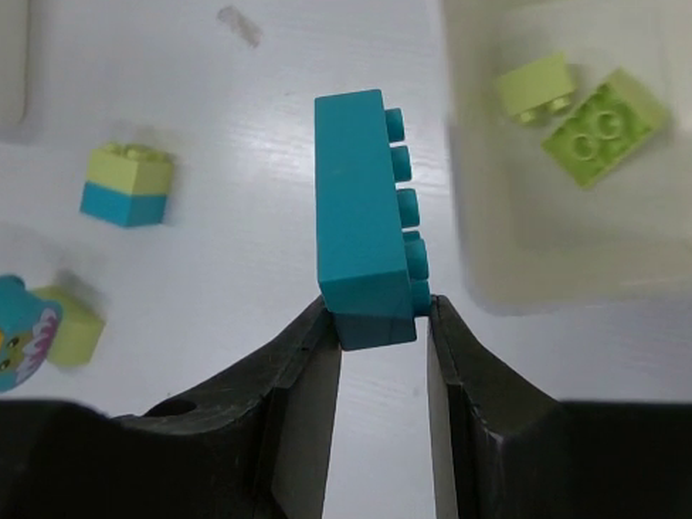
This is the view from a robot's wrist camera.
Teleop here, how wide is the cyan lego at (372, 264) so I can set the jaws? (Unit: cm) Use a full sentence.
Edge to edge, the cyan lego at (372, 264) spans 2.4 cm.
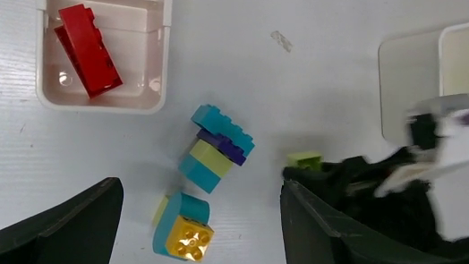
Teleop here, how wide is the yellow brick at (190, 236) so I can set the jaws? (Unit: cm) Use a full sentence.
Edge to edge, the yellow brick at (190, 236) spans 3.5 cm.
